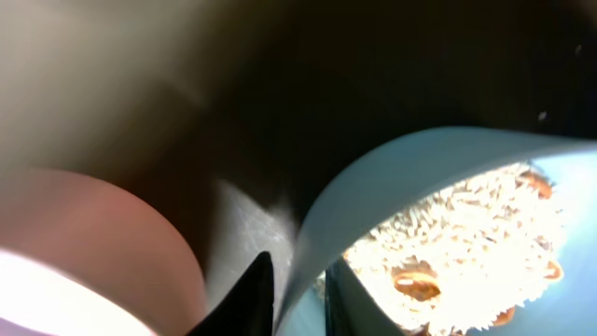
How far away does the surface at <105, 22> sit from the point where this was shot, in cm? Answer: 8.2cm
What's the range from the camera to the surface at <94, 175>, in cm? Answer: 10.0cm
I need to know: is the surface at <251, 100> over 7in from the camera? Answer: no
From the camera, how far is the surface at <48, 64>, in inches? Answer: 3.4in
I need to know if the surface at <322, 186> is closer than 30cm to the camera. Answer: yes
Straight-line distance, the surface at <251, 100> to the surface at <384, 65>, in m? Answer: 0.042m
